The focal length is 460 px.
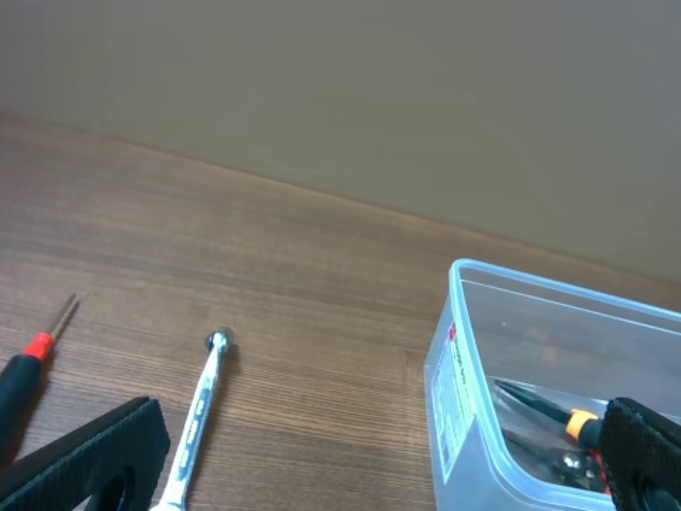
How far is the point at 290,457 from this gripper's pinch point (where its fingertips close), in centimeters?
20.5

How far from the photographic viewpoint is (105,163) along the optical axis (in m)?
0.54

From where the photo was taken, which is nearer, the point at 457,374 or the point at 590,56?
the point at 457,374

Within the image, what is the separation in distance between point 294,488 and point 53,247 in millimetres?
280

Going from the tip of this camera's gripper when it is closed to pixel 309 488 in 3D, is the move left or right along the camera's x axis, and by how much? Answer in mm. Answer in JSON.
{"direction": "left", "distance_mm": 26}

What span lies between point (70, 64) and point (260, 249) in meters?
0.33

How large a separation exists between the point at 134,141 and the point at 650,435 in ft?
2.10

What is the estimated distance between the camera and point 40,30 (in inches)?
21.61

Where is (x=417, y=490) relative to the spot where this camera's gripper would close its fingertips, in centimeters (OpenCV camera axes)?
(3.8, 10.9, 18.0)

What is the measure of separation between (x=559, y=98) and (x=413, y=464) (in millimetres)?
455

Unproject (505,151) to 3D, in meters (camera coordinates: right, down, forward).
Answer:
(0.210, -0.132, 0.566)

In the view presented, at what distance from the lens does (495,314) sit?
1.131 ft

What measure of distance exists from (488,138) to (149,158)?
1.359 ft

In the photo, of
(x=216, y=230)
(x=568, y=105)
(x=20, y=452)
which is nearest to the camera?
(x=20, y=452)

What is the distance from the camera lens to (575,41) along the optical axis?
495 mm

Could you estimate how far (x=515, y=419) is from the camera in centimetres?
33.9

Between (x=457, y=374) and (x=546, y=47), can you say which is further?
(x=546, y=47)

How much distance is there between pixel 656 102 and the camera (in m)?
0.52

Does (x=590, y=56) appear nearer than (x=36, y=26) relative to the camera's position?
Yes

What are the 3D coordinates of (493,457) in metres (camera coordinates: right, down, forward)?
(0.067, 0.089, 0.195)

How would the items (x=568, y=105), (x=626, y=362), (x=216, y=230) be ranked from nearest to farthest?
(x=626, y=362) → (x=216, y=230) → (x=568, y=105)

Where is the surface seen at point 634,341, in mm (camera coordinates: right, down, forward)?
(238, 70, 348)

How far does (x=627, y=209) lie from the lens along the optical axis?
0.59 m

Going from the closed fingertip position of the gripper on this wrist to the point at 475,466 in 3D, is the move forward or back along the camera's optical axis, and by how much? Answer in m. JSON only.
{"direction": "forward", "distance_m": 0.123}

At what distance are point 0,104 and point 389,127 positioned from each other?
468 mm

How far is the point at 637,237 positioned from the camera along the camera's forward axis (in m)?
0.61

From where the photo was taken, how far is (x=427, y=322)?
42.4cm
